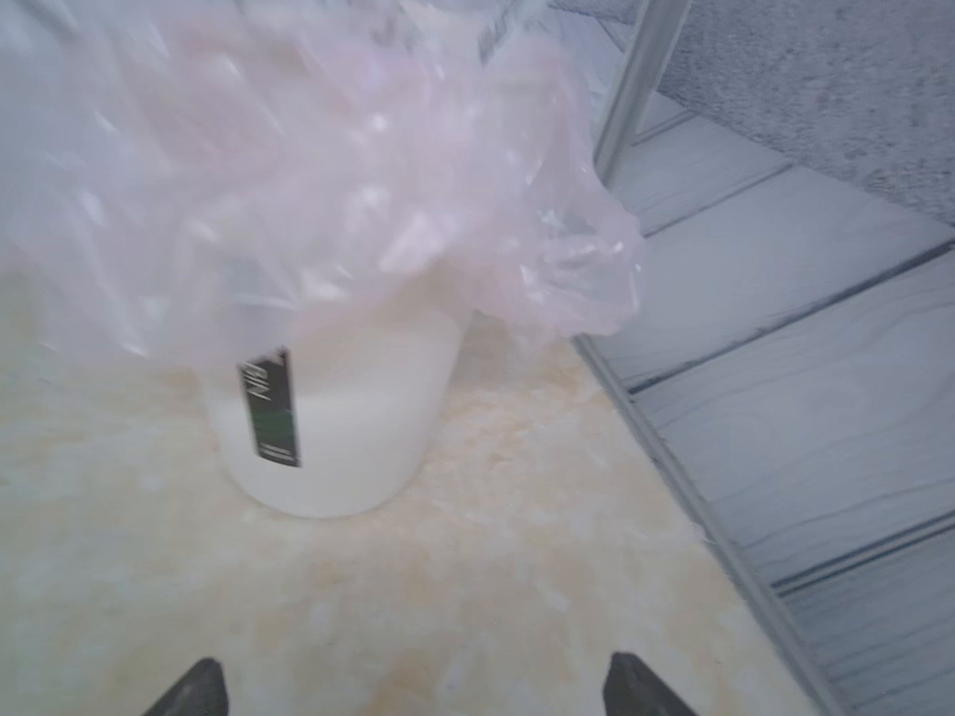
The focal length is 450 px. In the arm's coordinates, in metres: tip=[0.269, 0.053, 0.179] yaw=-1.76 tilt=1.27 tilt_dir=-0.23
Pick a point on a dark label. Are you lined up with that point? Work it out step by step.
Dark label: at (273, 411)
Where the gripper would land, going straight down: below the picture
Error right in the picture ~ -0.063 m
Error up in the picture ~ 0.114 m
Picture right, in the arm's axes = (cos(yaw), sin(yaw)) = (cos(-1.76), sin(-1.76)) = (-0.188, -0.982)
Picture up, in the arm's axes = (-sin(yaw), cos(yaw)) = (0.982, -0.188)
Move = error right * picture right + error up * picture up = -0.063 * (-0.188, -0.982) + 0.114 * (0.982, -0.188) = (0.124, 0.040) m
Target = tip + move = (0.269, 0.053) + (0.124, 0.040) = (0.393, 0.093) m
Distance to move = sqrt(0.124**2 + 0.040**2) = 0.130 m
Lined up (within 0.02 m)? 0.130 >= 0.02, so no
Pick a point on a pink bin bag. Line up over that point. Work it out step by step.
Pink bin bag: at (312, 157)
Where the gripper would land, going straight down: below the picture
Error right in the picture ~ -0.035 m
Error up in the picture ~ 0.082 m
Picture right, in the arm's axes = (cos(yaw), sin(yaw)) = (cos(-1.76), sin(-1.76)) = (-0.188, -0.982)
Picture up, in the arm's axes = (-sin(yaw), cos(yaw)) = (0.982, -0.188)
Move = error right * picture right + error up * picture up = -0.035 * (-0.188, -0.982) + 0.082 * (0.982, -0.188) = (0.087, 0.019) m
Target = tip + move = (0.269, 0.053) + (0.087, 0.019) = (0.356, 0.072) m
Distance to move = sqrt(0.087**2 + 0.019**2) = 0.089 m
Lined up before moving (within 0.02 m)? 0.089 >= 0.02, so no
